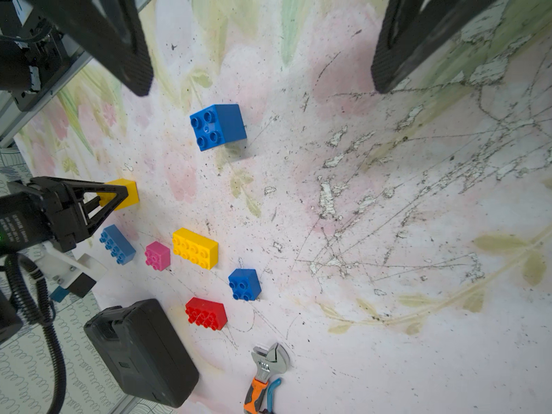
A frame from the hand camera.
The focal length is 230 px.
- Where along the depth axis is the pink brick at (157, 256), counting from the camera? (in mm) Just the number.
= 345
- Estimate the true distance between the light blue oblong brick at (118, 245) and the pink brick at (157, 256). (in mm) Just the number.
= 106
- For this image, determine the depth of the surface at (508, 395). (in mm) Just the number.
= 215
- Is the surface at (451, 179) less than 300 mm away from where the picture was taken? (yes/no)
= yes
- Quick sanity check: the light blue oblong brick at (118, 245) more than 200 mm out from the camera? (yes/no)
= yes
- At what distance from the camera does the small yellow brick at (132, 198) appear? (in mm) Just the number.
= 343
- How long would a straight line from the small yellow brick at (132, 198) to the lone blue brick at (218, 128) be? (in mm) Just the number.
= 226
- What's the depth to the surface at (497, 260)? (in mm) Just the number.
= 186
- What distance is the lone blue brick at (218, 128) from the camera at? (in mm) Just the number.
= 204
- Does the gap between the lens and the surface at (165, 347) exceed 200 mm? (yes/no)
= yes
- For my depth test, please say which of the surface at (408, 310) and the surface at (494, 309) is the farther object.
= surface at (408, 310)
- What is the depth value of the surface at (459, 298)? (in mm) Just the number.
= 206
